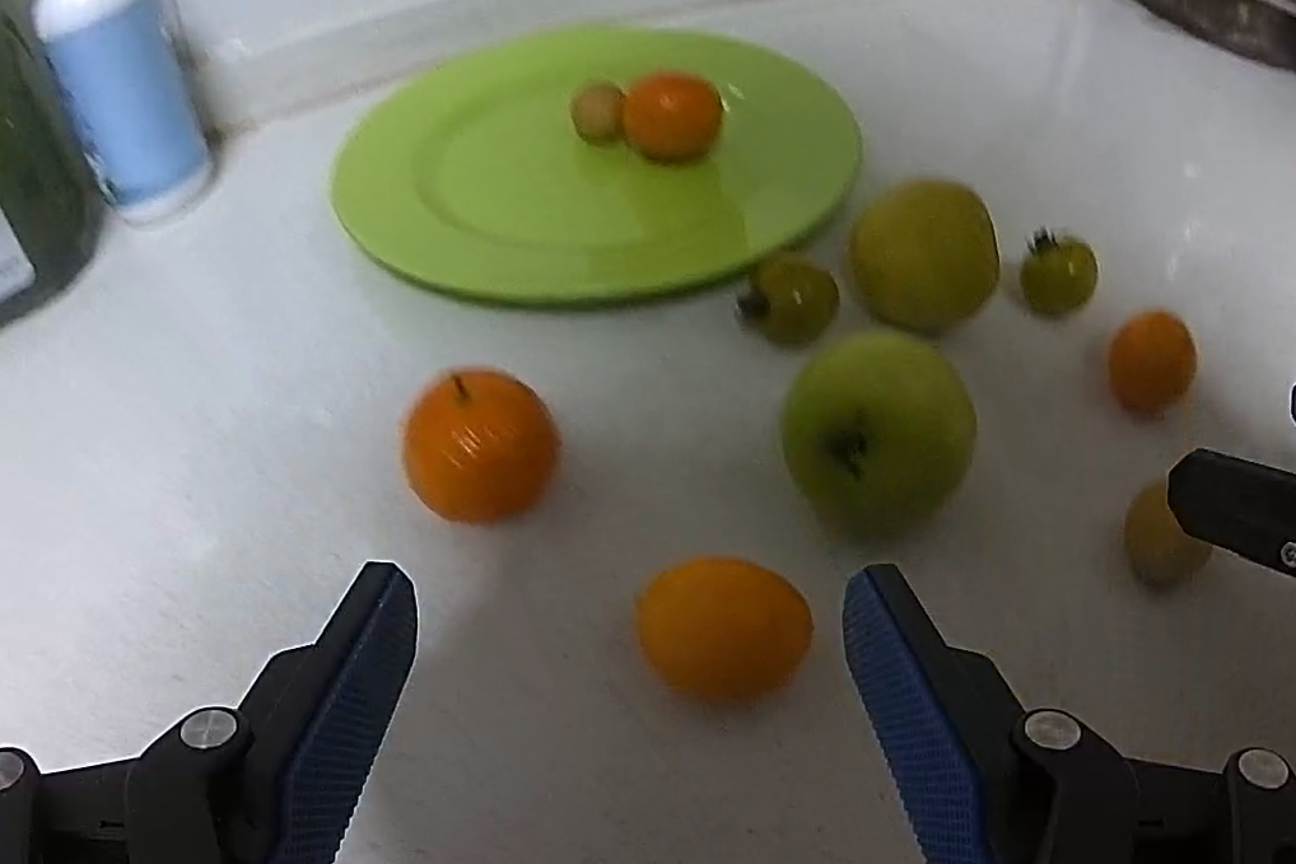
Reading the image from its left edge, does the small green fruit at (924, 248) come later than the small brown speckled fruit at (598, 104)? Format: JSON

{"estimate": "yes"}

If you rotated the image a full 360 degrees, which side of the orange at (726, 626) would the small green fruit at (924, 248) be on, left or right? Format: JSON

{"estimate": "right"}

